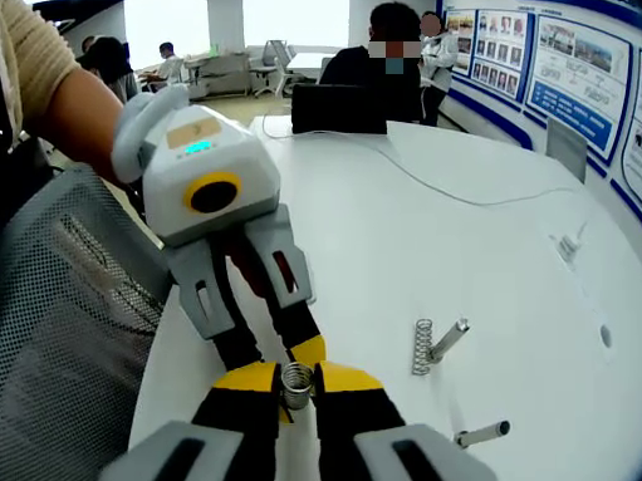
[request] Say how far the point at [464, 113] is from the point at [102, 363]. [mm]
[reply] My estimate is 4074 millimetres.
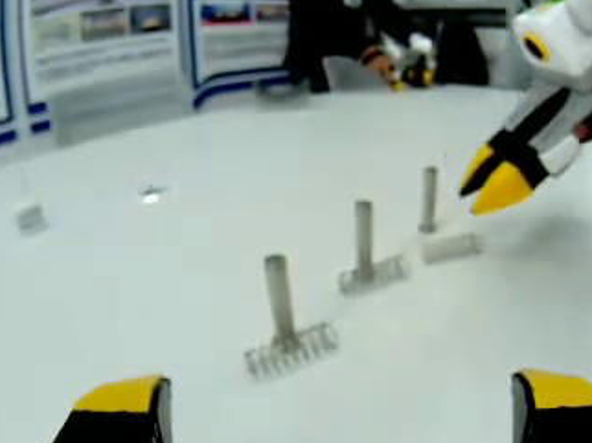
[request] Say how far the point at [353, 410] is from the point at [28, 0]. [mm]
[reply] My estimate is 2196 millimetres.
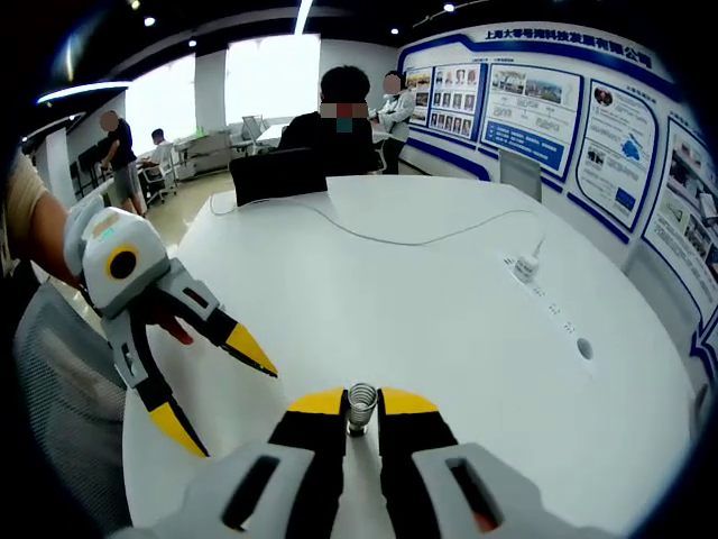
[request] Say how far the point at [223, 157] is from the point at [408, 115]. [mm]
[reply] My estimate is 3409 millimetres.
